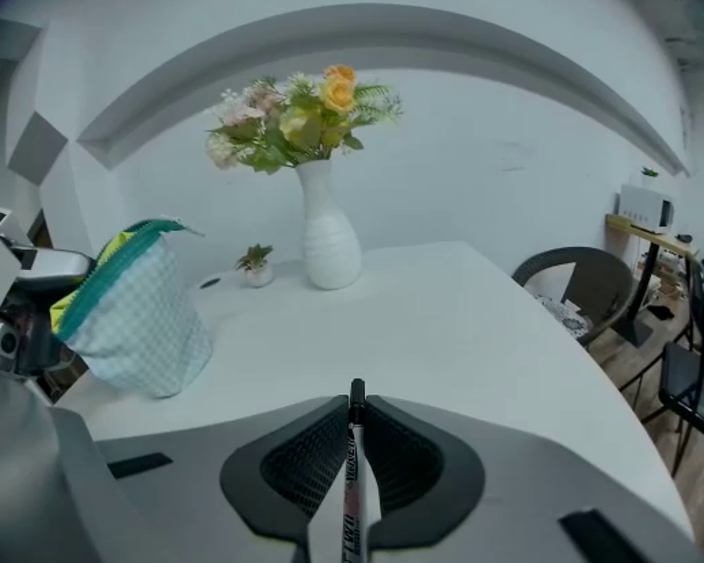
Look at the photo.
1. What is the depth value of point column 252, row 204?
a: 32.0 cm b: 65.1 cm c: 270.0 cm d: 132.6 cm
b
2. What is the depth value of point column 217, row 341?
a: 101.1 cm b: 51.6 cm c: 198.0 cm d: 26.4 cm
d
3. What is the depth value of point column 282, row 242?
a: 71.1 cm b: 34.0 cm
a
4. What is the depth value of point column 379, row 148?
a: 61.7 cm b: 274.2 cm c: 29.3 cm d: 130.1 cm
a
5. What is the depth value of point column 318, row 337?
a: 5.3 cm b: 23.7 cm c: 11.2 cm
b
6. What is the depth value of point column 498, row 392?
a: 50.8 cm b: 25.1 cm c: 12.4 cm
c
